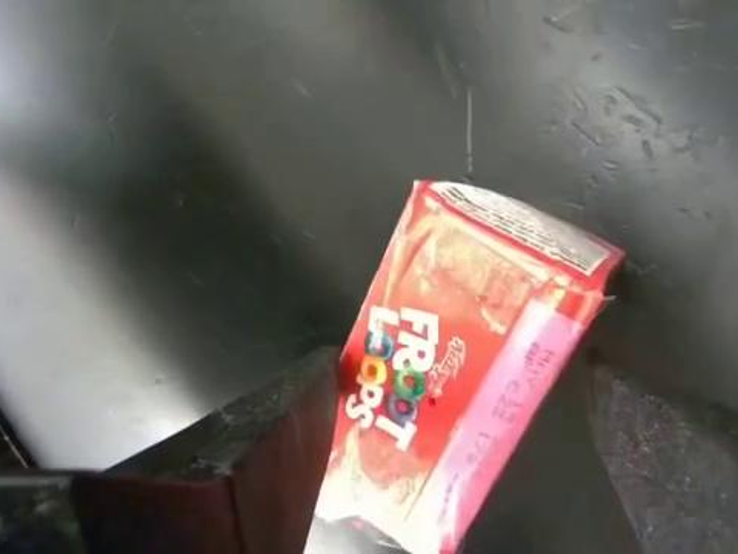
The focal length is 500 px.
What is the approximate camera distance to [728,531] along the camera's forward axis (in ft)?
0.195

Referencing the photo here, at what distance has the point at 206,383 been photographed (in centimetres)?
27.9

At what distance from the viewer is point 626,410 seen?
83 mm

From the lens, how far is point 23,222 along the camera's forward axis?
12.55 inches

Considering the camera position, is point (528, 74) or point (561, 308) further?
point (528, 74)

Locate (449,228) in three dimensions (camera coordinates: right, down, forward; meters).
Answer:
(0.016, -0.009, 0.095)

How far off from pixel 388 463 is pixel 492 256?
0.152ft

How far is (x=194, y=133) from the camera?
0.849 feet

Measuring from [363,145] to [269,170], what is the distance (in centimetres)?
5.0

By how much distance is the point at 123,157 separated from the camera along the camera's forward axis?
0.919 ft

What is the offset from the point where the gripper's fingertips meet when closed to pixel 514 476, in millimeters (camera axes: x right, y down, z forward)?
(44, 68, 107)

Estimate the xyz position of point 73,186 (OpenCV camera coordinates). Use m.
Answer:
(-0.167, -0.051, 0.298)

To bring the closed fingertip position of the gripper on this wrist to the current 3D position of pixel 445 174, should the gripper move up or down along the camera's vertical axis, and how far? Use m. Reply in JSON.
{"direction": "up", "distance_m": 0.063}

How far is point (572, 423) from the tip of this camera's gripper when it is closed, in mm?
121

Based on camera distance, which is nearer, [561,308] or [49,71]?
[561,308]

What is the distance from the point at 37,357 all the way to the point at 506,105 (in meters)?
0.319

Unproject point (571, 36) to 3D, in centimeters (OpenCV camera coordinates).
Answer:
(7.6, -9.1, 18.2)

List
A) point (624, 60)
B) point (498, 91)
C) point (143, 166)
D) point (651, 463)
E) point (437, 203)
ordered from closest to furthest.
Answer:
point (651, 463) < point (437, 203) < point (624, 60) < point (498, 91) < point (143, 166)

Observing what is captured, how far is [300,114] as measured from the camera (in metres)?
0.233

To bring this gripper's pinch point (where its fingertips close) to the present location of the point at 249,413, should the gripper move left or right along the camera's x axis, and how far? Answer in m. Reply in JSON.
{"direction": "left", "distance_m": 0.039}

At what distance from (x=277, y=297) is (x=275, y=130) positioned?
0.080m

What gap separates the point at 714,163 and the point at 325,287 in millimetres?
168

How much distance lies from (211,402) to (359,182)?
147mm

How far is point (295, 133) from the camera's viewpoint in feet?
0.772

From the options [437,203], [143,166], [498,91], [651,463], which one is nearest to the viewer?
[651,463]

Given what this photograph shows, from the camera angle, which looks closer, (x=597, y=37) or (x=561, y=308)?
(x=561, y=308)

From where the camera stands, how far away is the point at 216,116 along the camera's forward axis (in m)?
0.252
